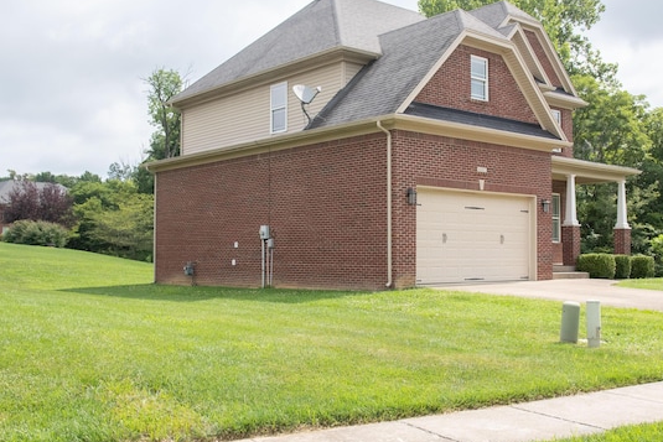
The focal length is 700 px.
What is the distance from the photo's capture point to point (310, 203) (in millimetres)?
17467

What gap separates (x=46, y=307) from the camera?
36.0ft

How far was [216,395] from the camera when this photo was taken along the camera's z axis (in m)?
5.55

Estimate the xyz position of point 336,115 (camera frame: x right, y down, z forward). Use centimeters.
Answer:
(13, -266, 1770)

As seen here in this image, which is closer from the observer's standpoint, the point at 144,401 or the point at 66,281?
the point at 144,401

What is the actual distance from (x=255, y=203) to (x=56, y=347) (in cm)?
1247

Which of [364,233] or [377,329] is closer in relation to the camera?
[377,329]

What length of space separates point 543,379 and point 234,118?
1825cm

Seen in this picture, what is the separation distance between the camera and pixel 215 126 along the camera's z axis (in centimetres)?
2423

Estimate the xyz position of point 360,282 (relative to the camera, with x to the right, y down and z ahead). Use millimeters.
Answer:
(658, 1426, 16148)

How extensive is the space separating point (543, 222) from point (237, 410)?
49.7 ft

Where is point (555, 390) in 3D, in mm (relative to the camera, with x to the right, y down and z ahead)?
(2017, 1527, 6249)

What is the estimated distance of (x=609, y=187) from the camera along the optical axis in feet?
102

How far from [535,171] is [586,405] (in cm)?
1355

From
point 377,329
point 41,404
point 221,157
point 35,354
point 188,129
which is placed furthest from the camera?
point 188,129

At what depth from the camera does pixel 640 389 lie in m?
6.48

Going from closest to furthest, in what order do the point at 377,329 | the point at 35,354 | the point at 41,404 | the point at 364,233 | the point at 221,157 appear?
1. the point at 41,404
2. the point at 35,354
3. the point at 377,329
4. the point at 364,233
5. the point at 221,157

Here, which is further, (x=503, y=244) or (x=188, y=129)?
(x=188, y=129)

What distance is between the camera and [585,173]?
23.7 meters

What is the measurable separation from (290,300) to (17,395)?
30.6 feet

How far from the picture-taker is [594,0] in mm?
41903

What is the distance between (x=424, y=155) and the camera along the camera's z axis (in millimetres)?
16130

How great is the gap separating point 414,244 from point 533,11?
87.9ft
